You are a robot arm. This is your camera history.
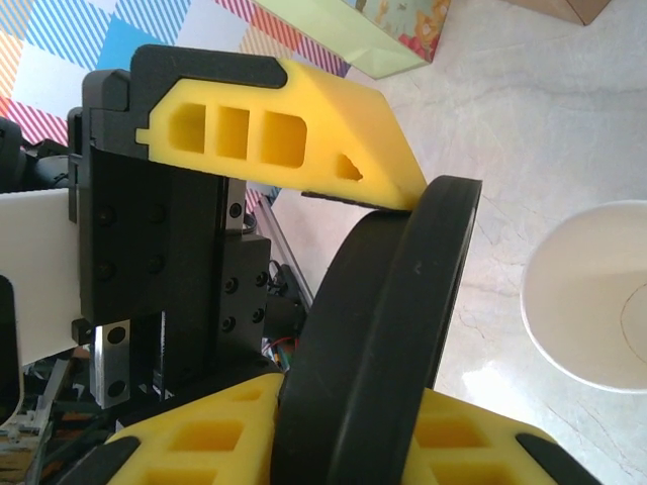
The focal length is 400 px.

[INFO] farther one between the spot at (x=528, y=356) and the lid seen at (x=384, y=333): spot at (x=528, y=356)
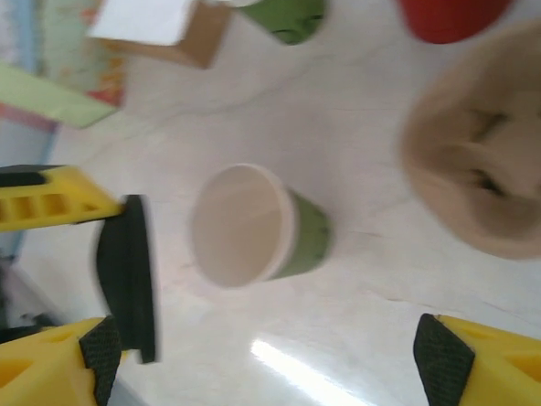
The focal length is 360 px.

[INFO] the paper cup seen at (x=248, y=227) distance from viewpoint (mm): 299
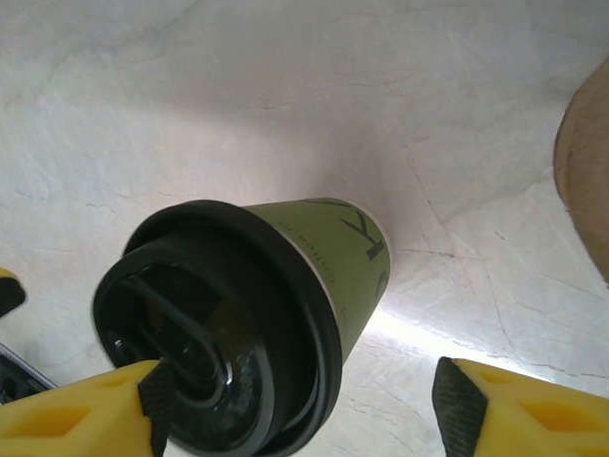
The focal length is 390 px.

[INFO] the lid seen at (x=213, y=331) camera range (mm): 107
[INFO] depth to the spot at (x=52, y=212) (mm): 353
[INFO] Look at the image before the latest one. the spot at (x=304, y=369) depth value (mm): 321
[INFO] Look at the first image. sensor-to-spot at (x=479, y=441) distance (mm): 62
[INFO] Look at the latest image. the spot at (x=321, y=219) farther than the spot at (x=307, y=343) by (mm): 41
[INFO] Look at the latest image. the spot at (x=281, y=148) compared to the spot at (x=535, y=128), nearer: spot at (x=535, y=128)
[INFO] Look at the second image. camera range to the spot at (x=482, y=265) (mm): 262
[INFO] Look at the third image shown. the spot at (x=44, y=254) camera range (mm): 377
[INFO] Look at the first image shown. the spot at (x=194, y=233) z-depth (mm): 133
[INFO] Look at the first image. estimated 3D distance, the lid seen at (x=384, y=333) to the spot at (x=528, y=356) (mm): 308
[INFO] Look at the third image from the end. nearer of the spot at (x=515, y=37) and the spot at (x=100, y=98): spot at (x=100, y=98)
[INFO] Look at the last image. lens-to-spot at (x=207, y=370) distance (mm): 115
